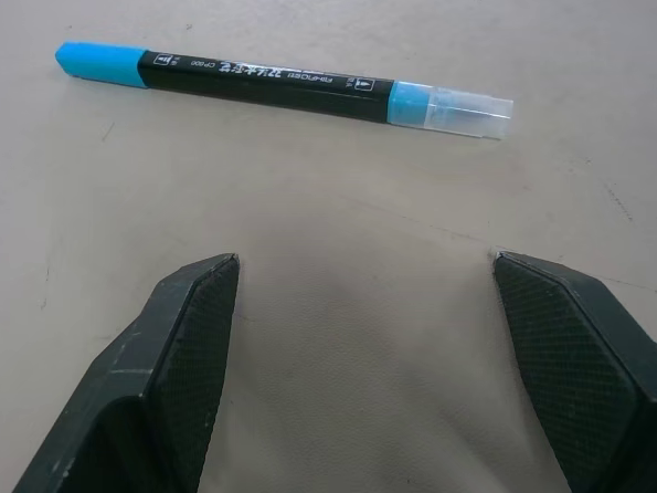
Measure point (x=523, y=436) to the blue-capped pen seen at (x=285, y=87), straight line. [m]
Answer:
0.105 m
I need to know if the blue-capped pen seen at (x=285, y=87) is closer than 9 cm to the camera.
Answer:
no
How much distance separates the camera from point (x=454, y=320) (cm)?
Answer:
9.8 cm
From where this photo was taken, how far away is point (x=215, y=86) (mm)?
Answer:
132 mm
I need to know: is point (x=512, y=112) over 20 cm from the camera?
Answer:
no
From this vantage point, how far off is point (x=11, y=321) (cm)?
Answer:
10.7 cm
